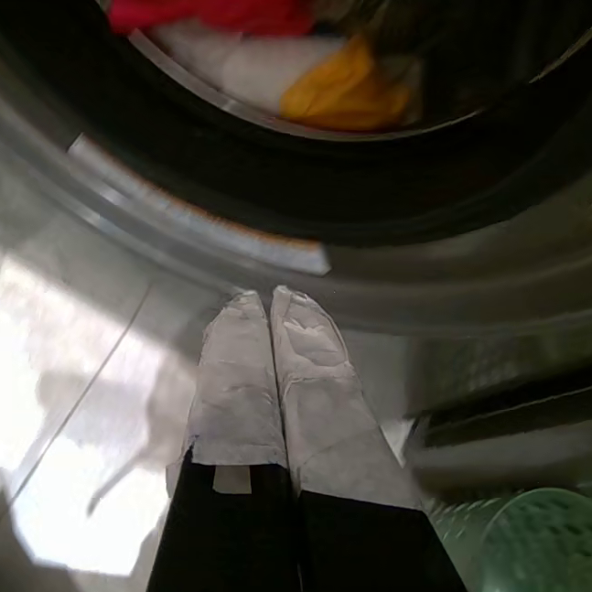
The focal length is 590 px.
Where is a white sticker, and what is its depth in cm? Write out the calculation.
Location: (287, 252)
Edge pixels: (69, 154), (327, 272)
Size in pixels = √((327 - 69)² + (272 - 154)²) = 284 px
Physical size ≈ 25.5 cm
Depth = focal length · physical size / size in pixels = 590 · 25.5 / 284 = 53.0 cm
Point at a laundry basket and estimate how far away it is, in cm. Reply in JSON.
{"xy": [572, 584], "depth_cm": 66.8}
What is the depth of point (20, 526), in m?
0.757
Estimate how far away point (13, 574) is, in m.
0.742
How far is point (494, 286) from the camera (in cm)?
40.3
